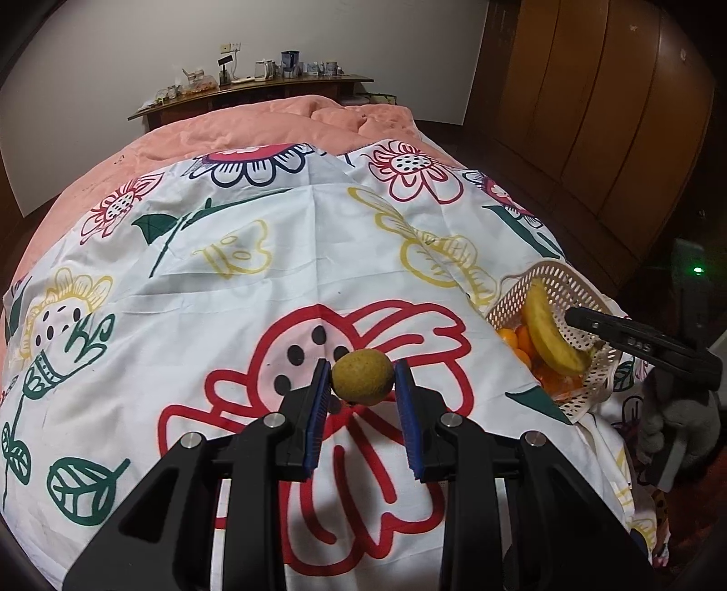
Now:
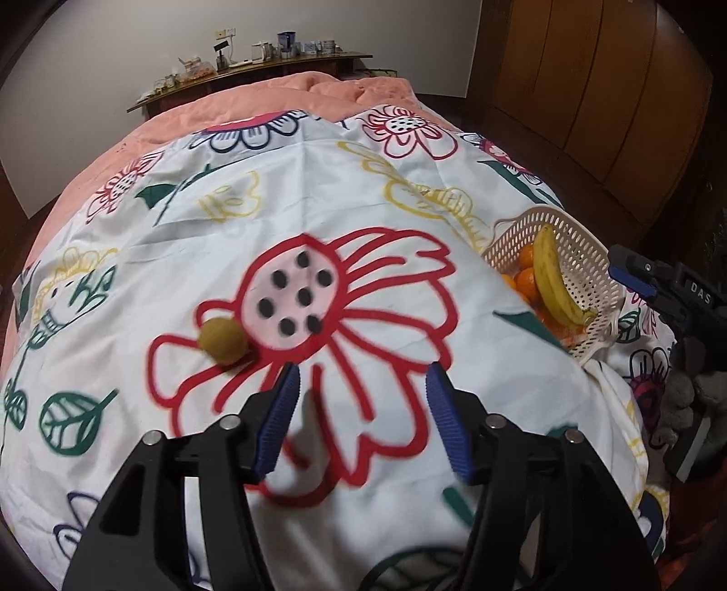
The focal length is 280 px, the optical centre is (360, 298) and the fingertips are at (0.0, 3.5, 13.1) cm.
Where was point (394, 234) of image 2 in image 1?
[412, 309]
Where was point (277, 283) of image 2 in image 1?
[294, 360]
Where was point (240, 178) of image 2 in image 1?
[247, 228]
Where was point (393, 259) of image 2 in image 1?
[411, 337]
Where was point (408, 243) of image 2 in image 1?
[425, 319]
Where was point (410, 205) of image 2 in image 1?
[426, 272]
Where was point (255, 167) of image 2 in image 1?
[262, 215]
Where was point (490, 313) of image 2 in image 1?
[503, 394]
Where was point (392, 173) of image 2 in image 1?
[405, 229]
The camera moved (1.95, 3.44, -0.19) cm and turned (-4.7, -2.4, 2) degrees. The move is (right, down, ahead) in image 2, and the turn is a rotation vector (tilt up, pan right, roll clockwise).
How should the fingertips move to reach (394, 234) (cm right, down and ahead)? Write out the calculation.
Match in image 1: (412, 309)
Lens distortion: small
With the camera's turn undone = (412, 309) rotated by (4.7, 2.4, -2) degrees = (424, 284)
Parallax in y = 284 - 234 = 50 px
Pixels from centre = 284 - 298 = -14 px
Depth = (focal length * move down - pixels from centre * move ahead) / parallax = (280 * 3.44 - (-14) * (-0.19)) / 50 = (963.2 - 2.66) / 50 = 960.54 / 50 = 19.2 cm
Right of the camera = (x - centre x) * depth / focal length = (394 - 360) * 19.2 / 280 = 2.3 cm
Down from the camera = (y - centre y) * depth / focal length = (234 - 298) * 19.2 / 280 = -4.4 cm
Offset = (right, down, depth) - fingertips = (2.3, -4.4, 19.2) - (0.0, 3.5, 13.1) = (2.3, -7.9, 6.1) cm
Between the fingers? no
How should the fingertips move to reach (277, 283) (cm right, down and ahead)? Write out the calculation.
Match in image 1: (294, 360)
Lens distortion: small
With the camera's turn undone = (294, 360) rotated by (4.7, 2.4, -2) degrees = (309, 338)
Parallax in y = 338 - 283 = 55 px
Pixels from centre = 338 - 298 = 40 px
Depth = (focal length * move down - pixels from centre * move ahead) / parallax = (280 * 3.44 - 40 * (-0.19)) / 55 = (963.2 - (-7.6)) / 55 = 970.8 / 55 = 17.7 cm
Right of the camera ~ -5.4 cm
Down from the camera ~ -0.9 cm
Offset = (right, down, depth) - fingertips = (-5.4, -0.9, 17.7) - (0.0, 3.5, 13.1) = (-5.4, -4.4, 4.6) cm
Between the fingers? no
